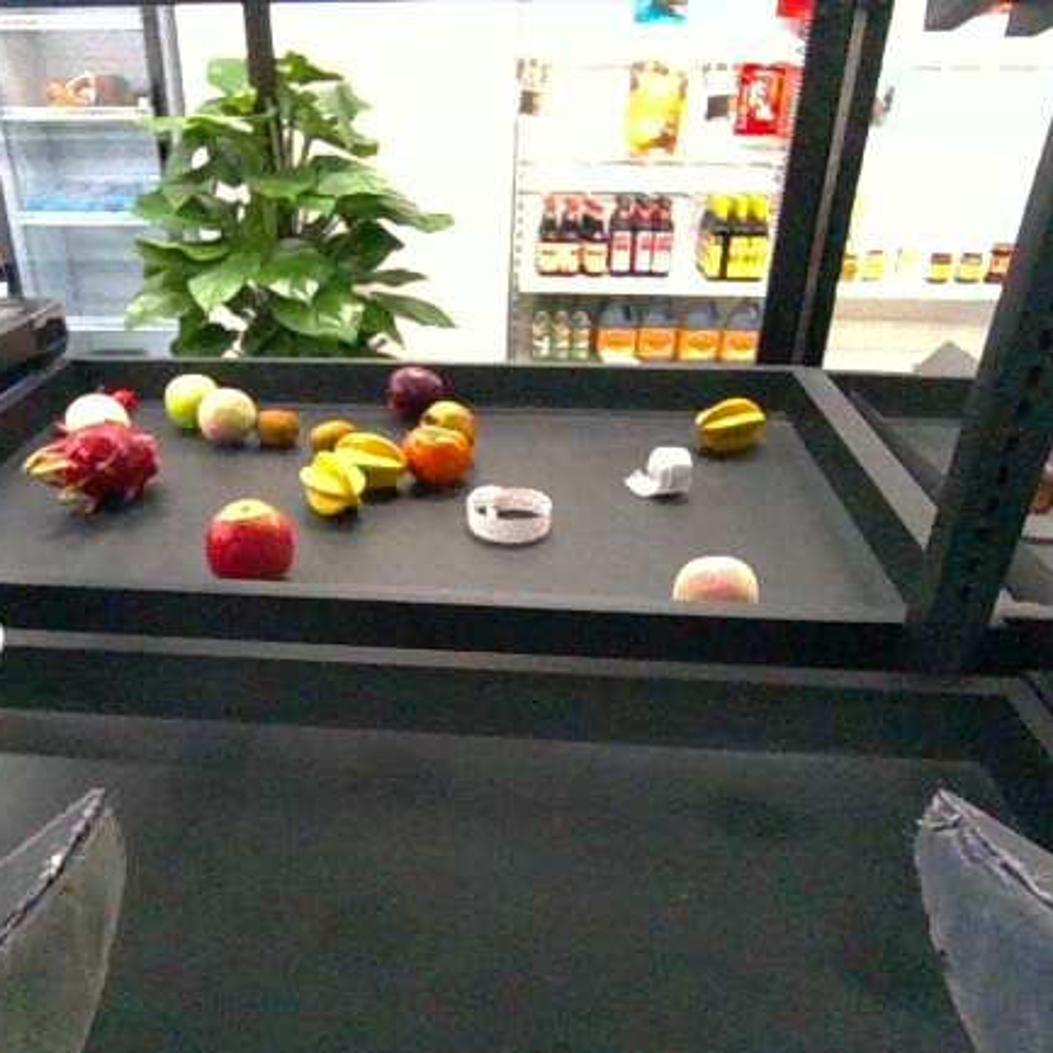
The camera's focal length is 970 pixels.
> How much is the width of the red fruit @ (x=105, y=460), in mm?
91 mm
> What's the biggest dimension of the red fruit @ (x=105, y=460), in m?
0.134 m
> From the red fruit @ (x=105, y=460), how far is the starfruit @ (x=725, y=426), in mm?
810 mm
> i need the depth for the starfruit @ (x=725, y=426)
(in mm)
1313 mm
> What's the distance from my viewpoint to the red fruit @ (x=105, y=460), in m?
1.157 m
